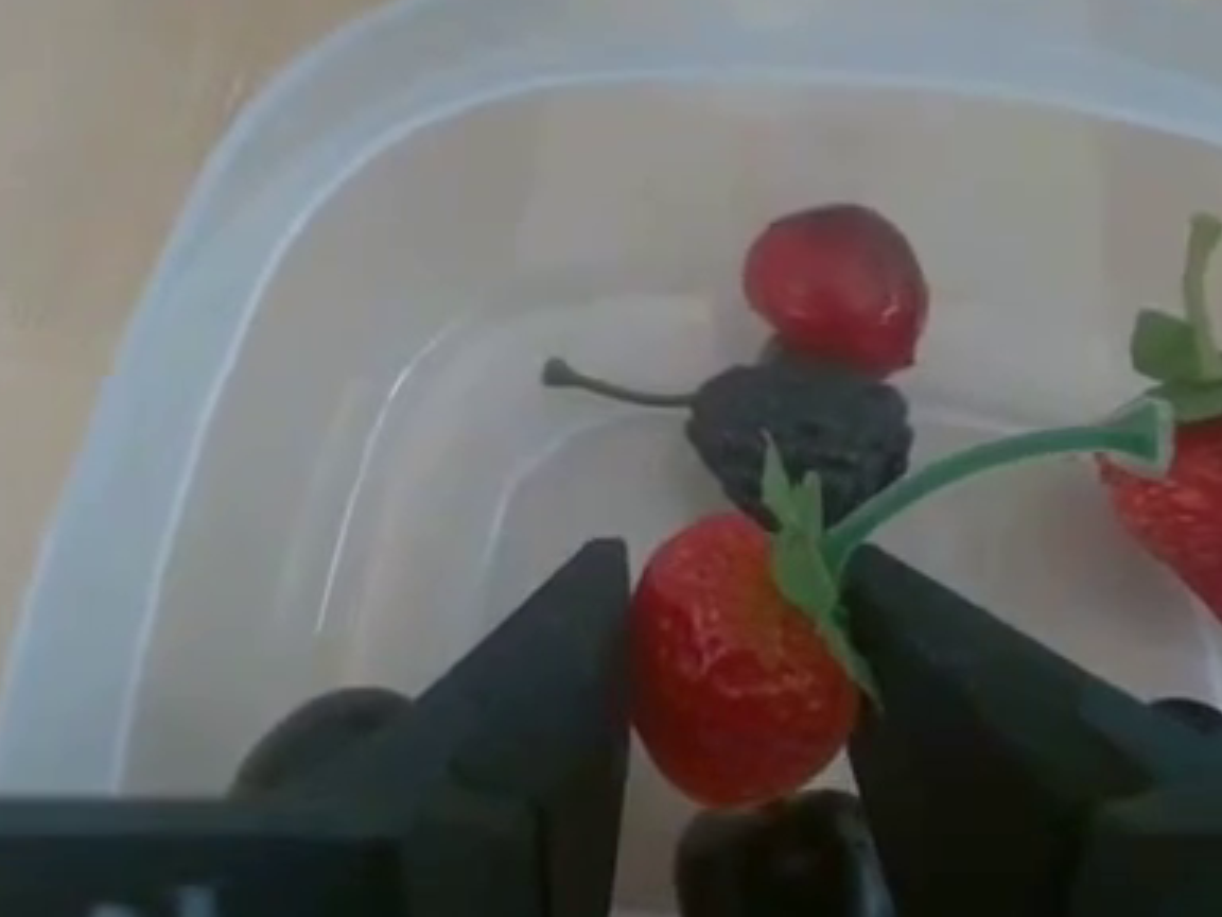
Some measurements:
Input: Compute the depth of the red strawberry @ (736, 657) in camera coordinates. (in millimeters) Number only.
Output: 92
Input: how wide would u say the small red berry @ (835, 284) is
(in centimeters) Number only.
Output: 2.4
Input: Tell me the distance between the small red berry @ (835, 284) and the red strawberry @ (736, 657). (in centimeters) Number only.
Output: 5.4
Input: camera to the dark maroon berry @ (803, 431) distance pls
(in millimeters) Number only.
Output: 118
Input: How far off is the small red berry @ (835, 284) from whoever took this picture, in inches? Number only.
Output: 5.0
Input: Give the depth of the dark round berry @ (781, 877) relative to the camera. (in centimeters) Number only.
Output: 10.0
